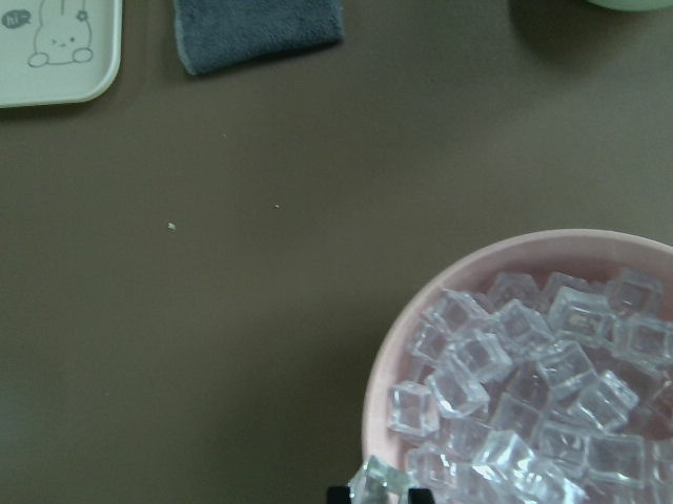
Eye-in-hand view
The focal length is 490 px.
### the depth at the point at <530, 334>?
Maybe 9.9 inches.

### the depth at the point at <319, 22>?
Maybe 13.6 inches.

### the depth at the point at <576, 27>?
Maybe 12.8 inches.

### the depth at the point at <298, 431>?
Maybe 13.3 inches.

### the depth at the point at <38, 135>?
Maybe 15.6 inches.

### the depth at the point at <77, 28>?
Maybe 15.6 inches.

